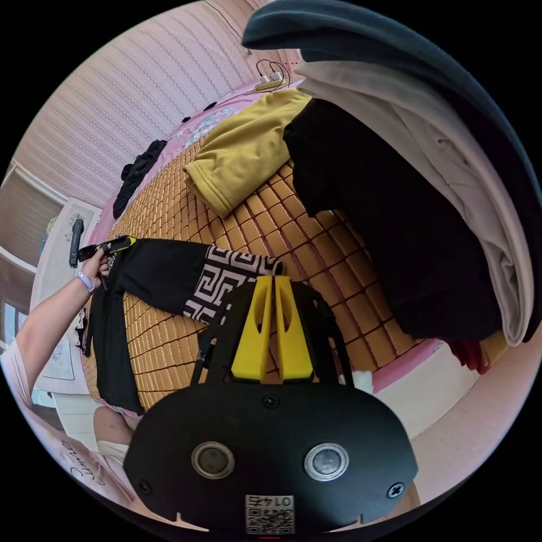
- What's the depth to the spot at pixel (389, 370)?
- Depth: 10.9 centimetres.
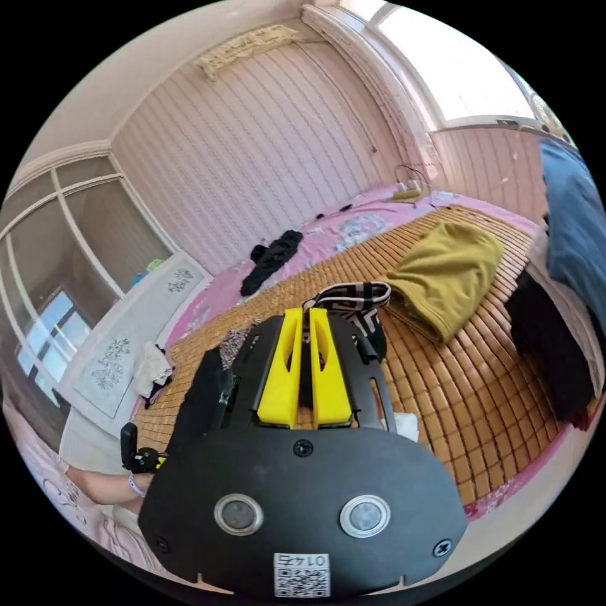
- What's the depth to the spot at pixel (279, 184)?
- Depth: 134.2 centimetres.
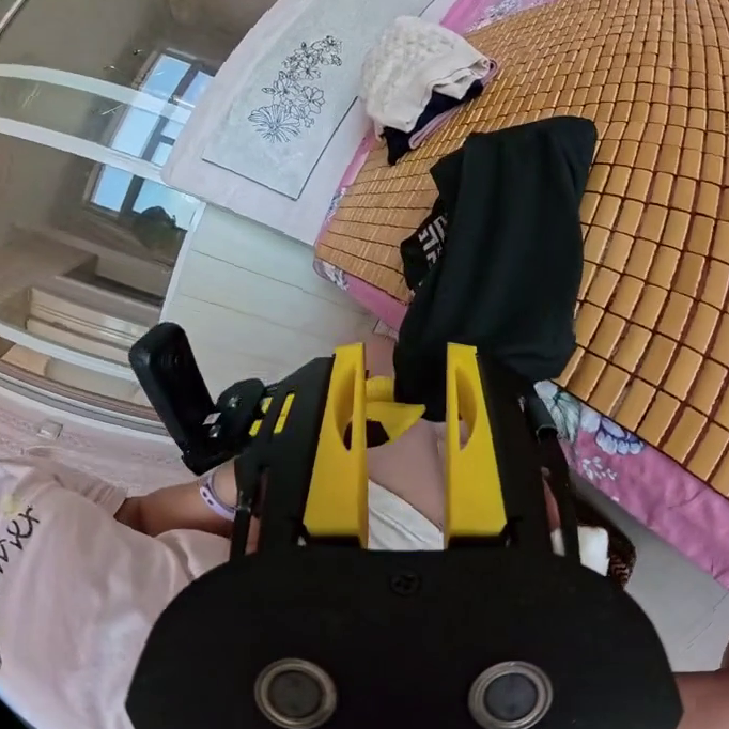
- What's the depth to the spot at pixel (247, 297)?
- Depth: 99.5 centimetres.
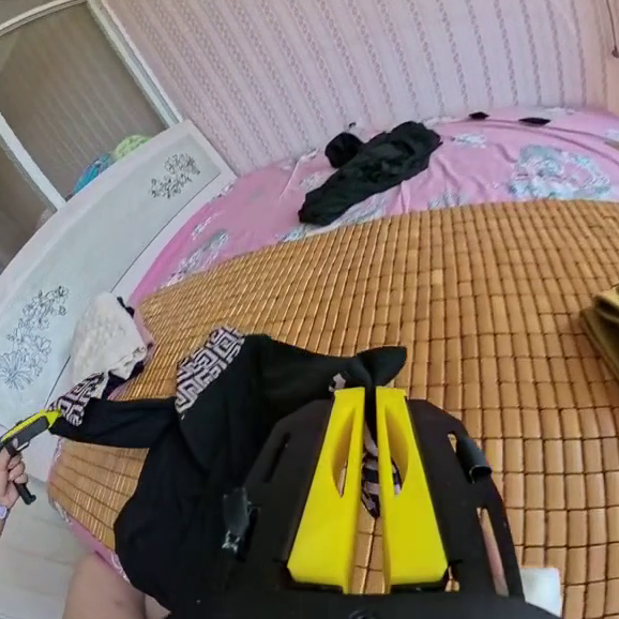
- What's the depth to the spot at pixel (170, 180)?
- Depth: 142.0 centimetres.
